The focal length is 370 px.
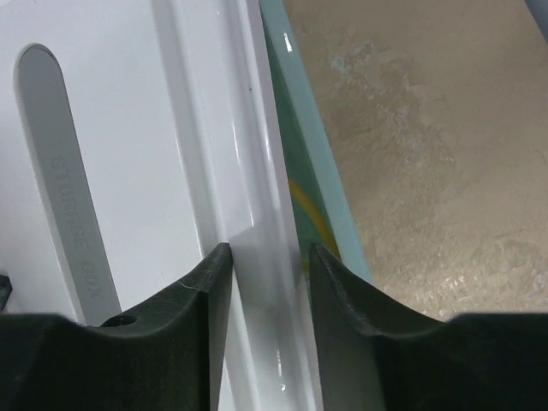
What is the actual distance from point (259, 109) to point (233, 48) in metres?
0.024

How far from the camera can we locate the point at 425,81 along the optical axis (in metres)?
0.326

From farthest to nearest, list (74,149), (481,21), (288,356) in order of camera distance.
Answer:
(481,21) → (74,149) → (288,356)

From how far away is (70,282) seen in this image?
0.668 feet

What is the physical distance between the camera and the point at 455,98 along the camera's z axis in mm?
323

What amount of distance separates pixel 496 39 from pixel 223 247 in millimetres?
315

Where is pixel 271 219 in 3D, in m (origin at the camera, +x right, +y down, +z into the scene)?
(-0.001, 0.005, 0.144)

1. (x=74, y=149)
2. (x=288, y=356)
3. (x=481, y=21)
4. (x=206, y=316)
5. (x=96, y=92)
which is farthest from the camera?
(x=481, y=21)

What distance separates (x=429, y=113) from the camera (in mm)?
328

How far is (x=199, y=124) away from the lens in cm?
15.1

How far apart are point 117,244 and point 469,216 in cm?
29.1

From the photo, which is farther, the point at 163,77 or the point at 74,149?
the point at 74,149

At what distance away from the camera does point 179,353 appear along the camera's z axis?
0.217ft

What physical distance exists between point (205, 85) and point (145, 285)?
9.9 centimetres

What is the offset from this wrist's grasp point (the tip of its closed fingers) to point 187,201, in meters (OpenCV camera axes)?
(-0.036, -0.019, 0.009)

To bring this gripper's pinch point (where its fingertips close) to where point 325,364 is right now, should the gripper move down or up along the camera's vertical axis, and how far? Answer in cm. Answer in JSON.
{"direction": "down", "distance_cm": 2.6}

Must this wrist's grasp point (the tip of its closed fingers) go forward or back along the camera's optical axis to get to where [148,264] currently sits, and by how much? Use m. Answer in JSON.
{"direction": "forward", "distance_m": 0.027}

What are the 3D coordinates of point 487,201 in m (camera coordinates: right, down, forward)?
(0.189, -0.003, 0.326)

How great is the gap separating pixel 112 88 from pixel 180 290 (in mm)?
115

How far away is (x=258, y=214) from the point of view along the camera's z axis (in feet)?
0.473

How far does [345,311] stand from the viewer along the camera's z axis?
8.0 centimetres

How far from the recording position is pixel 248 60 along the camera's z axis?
0.139 meters

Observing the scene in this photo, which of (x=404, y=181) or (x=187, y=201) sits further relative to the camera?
(x=404, y=181)

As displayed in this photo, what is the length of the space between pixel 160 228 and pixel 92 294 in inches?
2.74

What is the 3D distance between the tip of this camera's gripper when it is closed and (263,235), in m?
0.008

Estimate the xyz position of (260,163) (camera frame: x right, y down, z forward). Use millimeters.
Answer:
(-5, -16, 143)

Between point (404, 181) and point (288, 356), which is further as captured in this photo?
point (404, 181)
